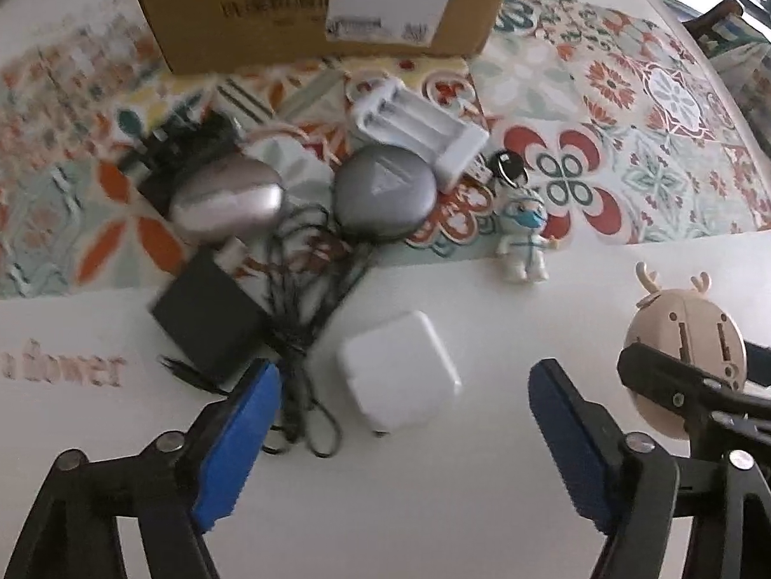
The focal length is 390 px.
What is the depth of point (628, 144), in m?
0.262
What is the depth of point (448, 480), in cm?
17.2
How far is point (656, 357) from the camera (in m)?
0.122
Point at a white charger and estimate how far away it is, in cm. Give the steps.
Pixel: (402, 375)
Endpoints: (379, 326), (421, 421)
Size in pixels = √((421 − 379)² + (421 − 326)²) = 104 px
Physical size ≈ 4.5 cm
Depth = focal length × physical size ÷ size in pixels = 390 × 4.5 ÷ 104 = 16.9 cm
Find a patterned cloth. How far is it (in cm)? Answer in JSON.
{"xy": [674, 154], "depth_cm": 26.9}
